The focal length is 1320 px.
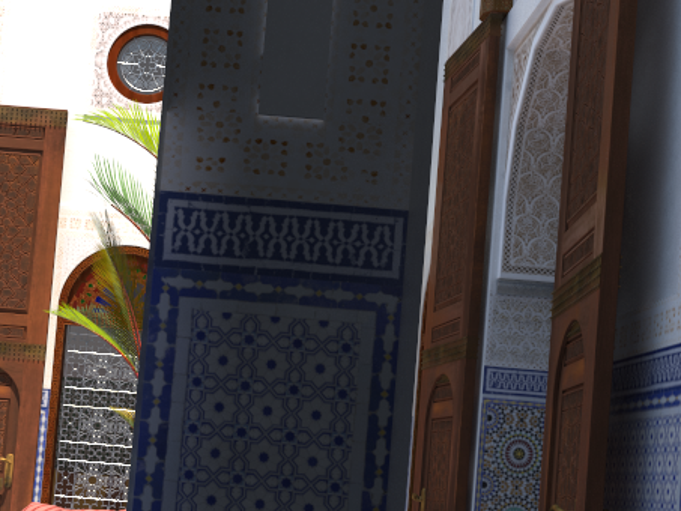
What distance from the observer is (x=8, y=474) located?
598 centimetres

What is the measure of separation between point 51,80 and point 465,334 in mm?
2773

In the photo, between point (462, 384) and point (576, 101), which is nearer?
point (576, 101)

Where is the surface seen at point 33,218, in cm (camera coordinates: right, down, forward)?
(-145, -18, 619)

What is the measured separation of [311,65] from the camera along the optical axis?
170 cm

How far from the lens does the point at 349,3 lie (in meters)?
1.72

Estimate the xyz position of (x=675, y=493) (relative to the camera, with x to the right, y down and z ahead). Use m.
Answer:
(0.66, 0.48, 2.69)

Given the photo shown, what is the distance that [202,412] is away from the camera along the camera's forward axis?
1616 mm

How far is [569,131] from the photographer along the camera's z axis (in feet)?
11.6

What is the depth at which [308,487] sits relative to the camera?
5.30 feet

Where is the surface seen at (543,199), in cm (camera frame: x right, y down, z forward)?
(68, -18, 464)

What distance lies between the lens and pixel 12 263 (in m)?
6.14

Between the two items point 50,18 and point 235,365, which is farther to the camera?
point 50,18

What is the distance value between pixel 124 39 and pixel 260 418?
5.07 meters

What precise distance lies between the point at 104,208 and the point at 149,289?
481cm

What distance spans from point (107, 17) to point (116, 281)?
5.24 ft

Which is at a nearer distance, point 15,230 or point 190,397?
point 190,397

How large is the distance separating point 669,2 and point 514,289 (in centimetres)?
163

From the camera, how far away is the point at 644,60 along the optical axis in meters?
3.26

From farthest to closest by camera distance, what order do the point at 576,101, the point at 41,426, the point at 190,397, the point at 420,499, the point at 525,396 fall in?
the point at 41,426
the point at 420,499
the point at 525,396
the point at 576,101
the point at 190,397

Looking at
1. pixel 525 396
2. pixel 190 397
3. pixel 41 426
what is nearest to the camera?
pixel 190 397

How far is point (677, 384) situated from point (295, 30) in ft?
4.60

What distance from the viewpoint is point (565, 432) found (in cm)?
323
